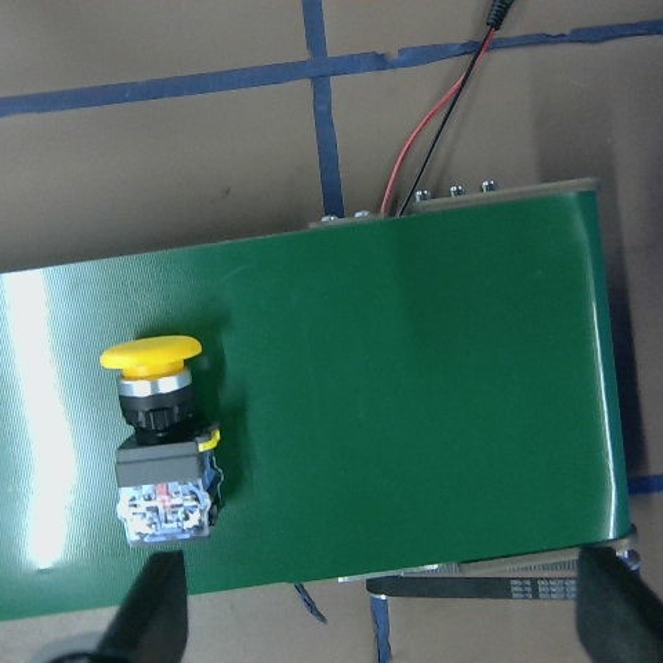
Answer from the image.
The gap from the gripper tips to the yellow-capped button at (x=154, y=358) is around 14cm.
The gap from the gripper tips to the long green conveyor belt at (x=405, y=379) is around 12cm.
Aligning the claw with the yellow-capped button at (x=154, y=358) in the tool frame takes 8cm to the left and 4cm up.
